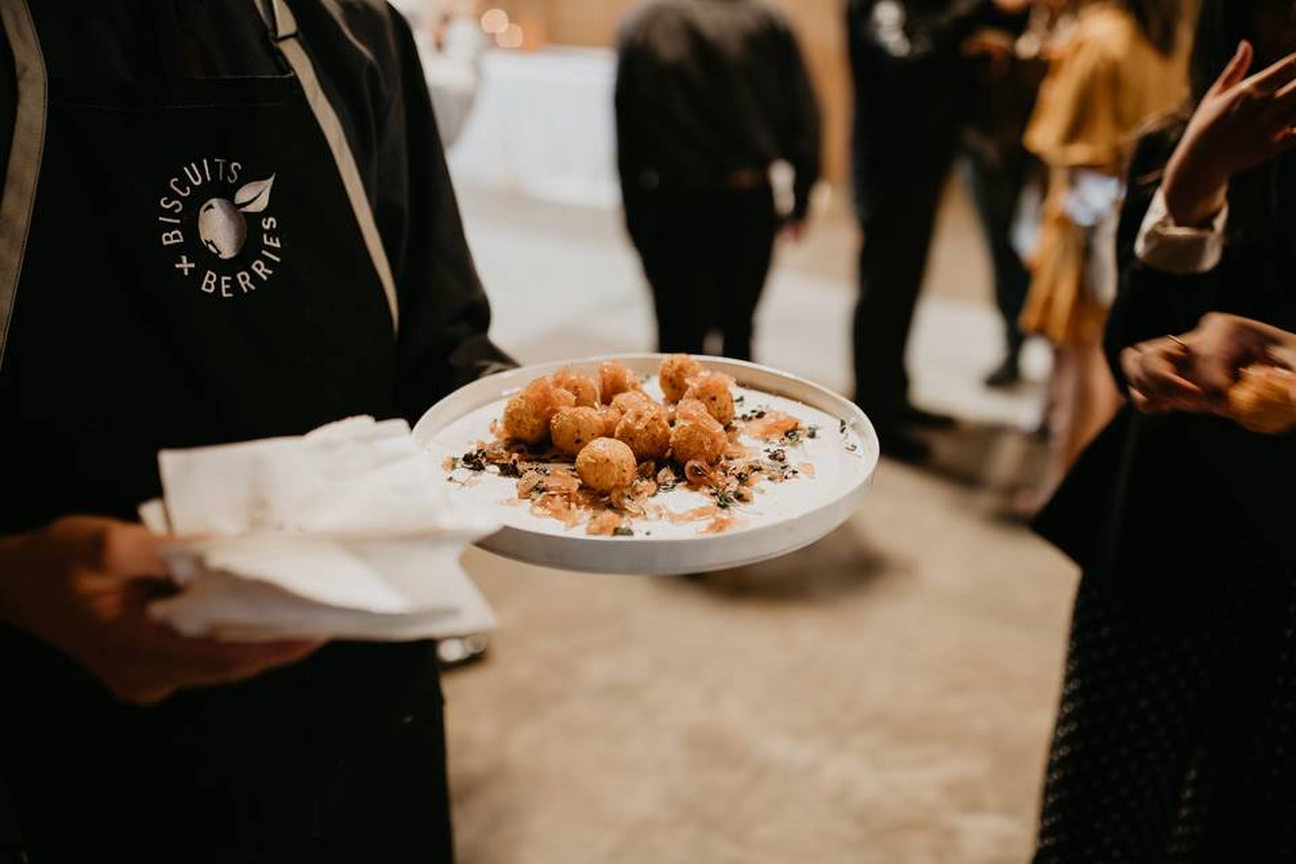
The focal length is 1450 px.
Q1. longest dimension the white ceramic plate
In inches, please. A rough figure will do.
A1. In the real world, the longest dimension of the white ceramic plate is about 11 inches.

